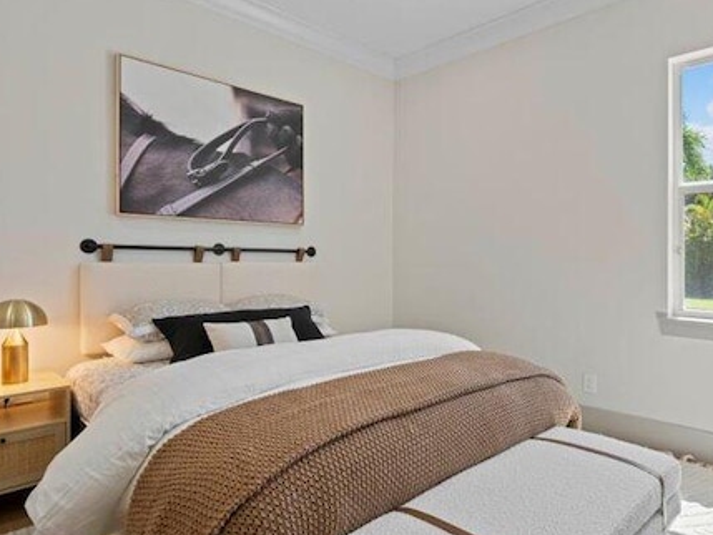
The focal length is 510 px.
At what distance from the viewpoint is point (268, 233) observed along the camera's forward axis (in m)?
3.66

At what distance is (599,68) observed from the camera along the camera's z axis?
2.97m

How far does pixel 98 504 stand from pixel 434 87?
353cm

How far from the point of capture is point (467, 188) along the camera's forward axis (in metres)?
3.78

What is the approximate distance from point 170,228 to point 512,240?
223 cm

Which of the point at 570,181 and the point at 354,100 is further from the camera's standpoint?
the point at 354,100

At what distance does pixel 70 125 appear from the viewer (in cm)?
291

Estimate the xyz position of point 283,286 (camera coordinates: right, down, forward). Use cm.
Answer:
(-48, 13, 359)

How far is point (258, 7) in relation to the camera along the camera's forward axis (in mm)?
3493

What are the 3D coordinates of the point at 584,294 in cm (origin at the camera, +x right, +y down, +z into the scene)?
(146, 17, 305)

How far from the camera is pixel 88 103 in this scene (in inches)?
116

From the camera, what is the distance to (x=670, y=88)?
2675 millimetres

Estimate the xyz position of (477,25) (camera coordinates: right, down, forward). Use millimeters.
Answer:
(888, -1750, 3551)

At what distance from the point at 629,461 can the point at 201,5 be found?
11.2 ft

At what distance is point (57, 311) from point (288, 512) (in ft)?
7.15

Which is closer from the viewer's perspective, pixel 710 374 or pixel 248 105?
pixel 710 374

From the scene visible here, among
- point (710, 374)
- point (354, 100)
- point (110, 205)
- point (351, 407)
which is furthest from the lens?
point (354, 100)

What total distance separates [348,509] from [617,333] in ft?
7.44

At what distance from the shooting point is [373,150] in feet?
14.0

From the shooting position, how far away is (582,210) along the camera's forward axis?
3059 millimetres

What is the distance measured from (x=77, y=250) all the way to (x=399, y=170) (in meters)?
2.45

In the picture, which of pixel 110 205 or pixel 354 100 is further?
pixel 354 100

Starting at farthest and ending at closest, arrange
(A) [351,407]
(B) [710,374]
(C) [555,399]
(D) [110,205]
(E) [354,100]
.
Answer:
(E) [354,100] → (D) [110,205] → (B) [710,374] → (C) [555,399] → (A) [351,407]
